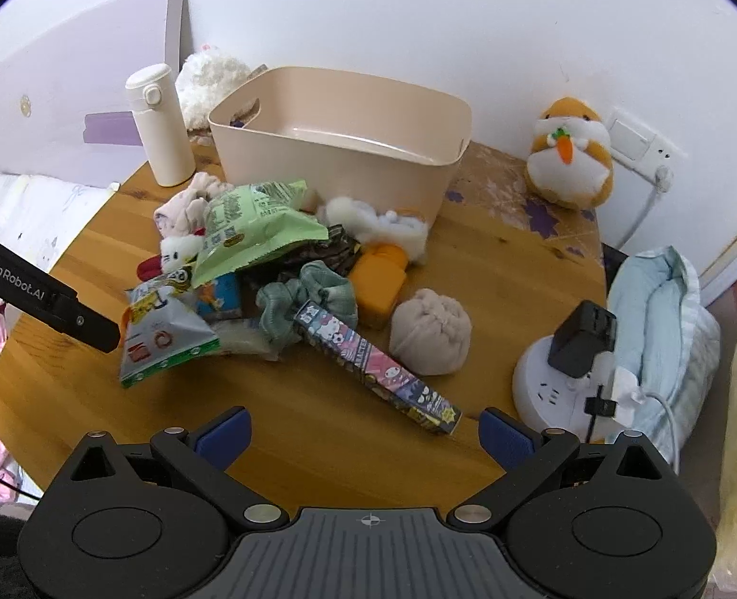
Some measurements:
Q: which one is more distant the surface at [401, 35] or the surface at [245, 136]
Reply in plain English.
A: Seen from the camera, of the surface at [401, 35] and the surface at [245, 136] the further one is the surface at [401, 35].
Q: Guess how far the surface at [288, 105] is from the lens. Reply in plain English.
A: The surface at [288, 105] is at a depth of 0.480m.
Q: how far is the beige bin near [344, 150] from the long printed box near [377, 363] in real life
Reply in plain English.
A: The beige bin near [344, 150] lies at a distance from the long printed box near [377, 363] of about 0.192m.
